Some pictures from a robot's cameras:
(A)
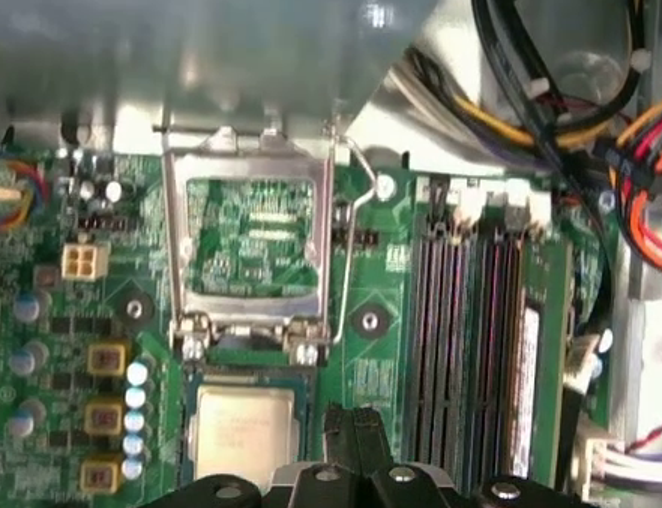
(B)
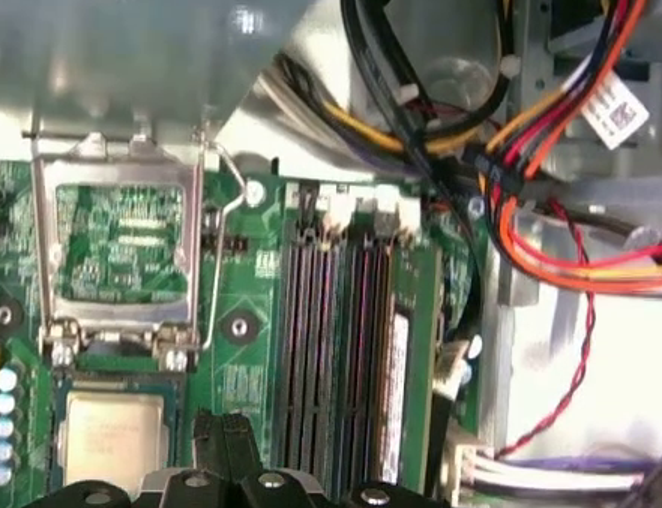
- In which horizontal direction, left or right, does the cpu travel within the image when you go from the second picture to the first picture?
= right
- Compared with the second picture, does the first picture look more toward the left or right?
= left
